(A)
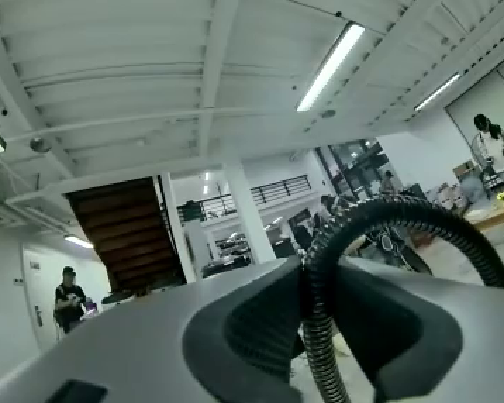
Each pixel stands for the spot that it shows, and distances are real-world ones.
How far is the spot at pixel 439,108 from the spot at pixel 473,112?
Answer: 90cm
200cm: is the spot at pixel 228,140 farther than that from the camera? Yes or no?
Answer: yes
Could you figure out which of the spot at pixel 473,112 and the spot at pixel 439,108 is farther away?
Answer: the spot at pixel 439,108
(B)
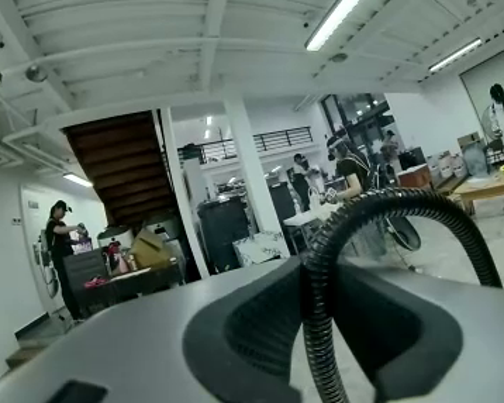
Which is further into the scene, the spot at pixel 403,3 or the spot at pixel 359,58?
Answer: the spot at pixel 359,58
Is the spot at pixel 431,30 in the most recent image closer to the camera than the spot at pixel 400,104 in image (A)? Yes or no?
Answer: yes
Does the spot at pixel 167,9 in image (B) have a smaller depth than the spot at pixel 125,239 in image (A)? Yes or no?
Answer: yes
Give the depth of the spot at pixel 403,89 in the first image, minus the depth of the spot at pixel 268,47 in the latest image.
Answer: 79cm
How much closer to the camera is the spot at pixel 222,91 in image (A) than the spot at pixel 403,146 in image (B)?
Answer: 298cm
